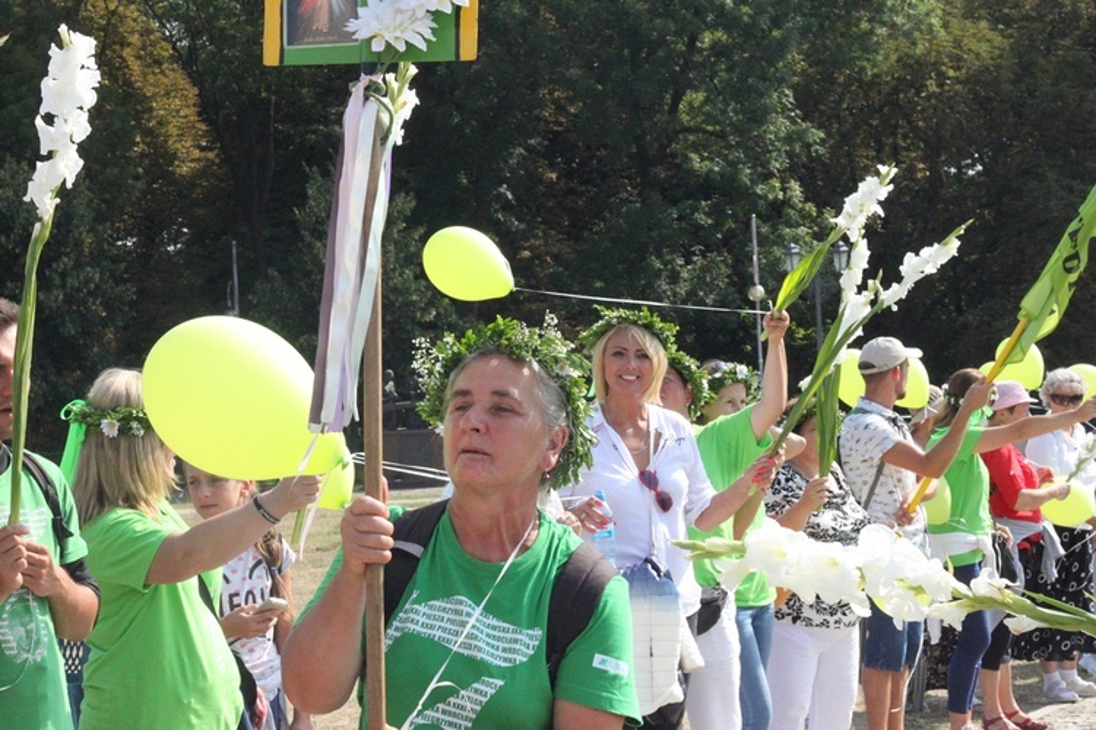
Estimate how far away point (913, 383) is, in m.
8.016
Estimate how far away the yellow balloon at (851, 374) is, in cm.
761.3
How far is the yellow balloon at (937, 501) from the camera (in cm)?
739.3
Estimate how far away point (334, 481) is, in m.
5.121
